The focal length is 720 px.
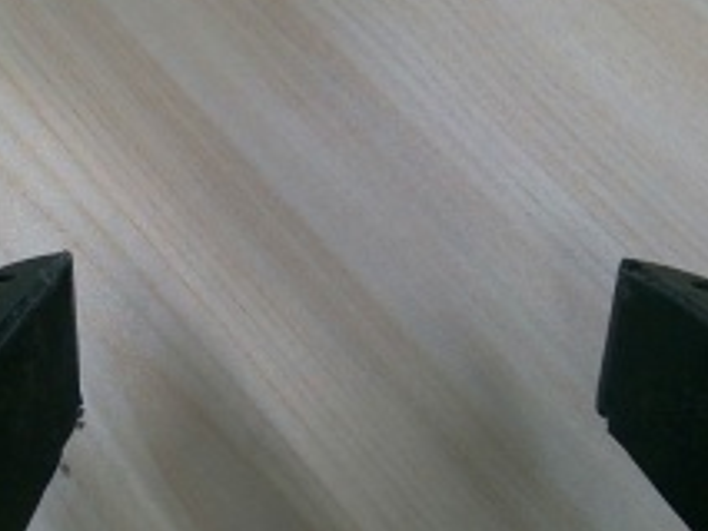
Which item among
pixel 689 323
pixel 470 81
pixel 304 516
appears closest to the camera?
pixel 689 323

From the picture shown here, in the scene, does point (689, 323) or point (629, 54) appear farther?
point (629, 54)

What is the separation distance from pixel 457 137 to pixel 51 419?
8.6 centimetres

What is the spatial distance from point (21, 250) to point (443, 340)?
7.6 cm

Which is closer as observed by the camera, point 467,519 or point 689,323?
point 689,323

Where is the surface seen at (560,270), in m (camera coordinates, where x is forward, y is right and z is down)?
(0.131, 0.035, 0.001)

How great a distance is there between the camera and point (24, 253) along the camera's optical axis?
0.401 feet

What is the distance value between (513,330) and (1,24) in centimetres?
11.2

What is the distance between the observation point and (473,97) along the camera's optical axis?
0.137m

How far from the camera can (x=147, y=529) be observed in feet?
0.373

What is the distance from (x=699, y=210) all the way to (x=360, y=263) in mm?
61

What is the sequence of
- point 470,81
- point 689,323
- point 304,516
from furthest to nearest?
point 470,81 > point 304,516 > point 689,323

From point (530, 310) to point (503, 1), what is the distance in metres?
0.061

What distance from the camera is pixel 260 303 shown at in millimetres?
124

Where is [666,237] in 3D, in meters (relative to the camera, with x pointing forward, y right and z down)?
(0.134, 0.054, -0.005)

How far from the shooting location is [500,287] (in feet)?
0.424

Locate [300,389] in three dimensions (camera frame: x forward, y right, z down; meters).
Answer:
(0.122, -0.009, 0.021)

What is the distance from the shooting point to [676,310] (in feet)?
0.284

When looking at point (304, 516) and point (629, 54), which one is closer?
point (304, 516)

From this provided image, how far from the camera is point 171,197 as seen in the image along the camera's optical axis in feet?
0.418

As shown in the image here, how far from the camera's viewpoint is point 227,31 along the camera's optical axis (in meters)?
0.136

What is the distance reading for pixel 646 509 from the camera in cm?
12.2

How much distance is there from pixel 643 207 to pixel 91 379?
101 millimetres
